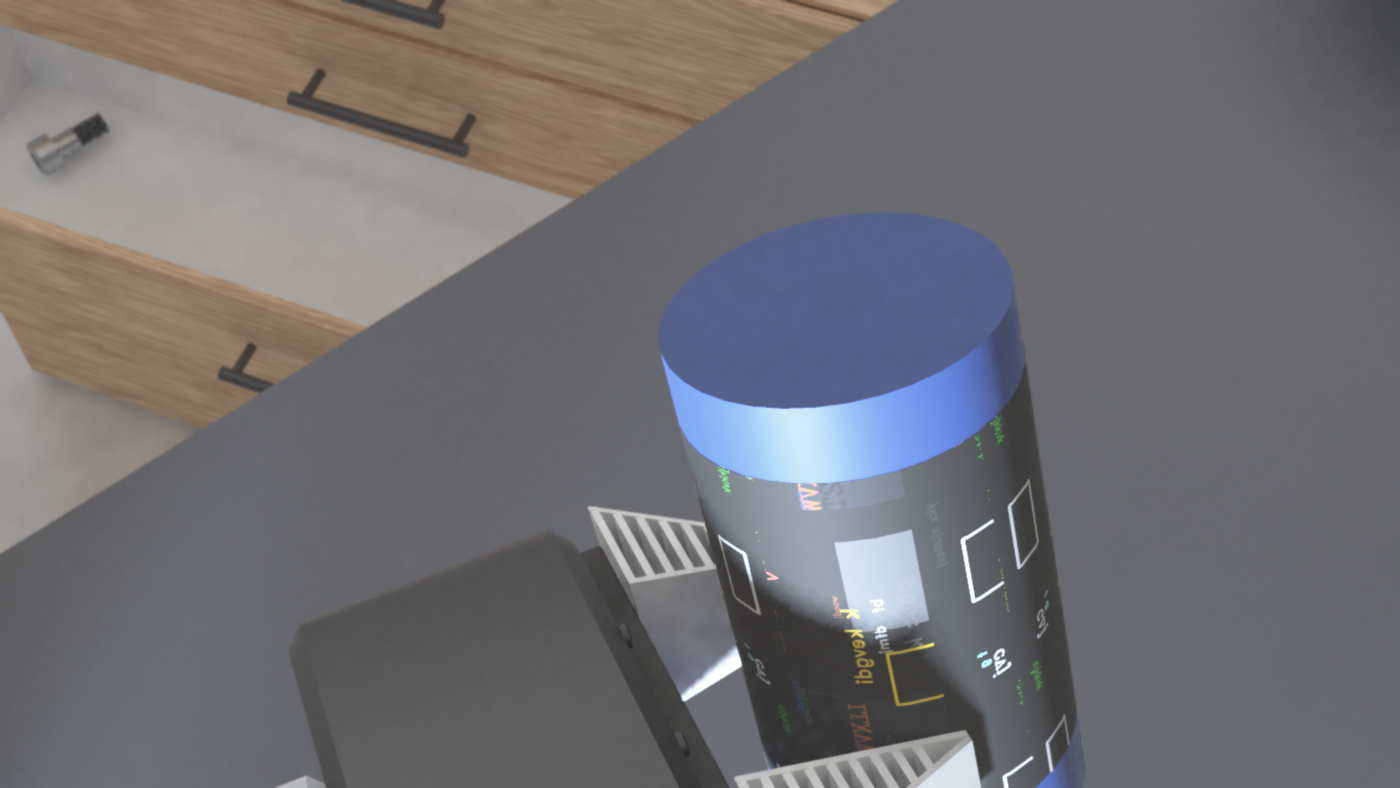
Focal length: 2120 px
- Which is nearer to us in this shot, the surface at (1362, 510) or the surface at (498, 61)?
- the surface at (1362, 510)
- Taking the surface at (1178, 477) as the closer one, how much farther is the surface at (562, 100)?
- 648 millimetres
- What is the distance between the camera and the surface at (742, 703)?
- 782 millimetres
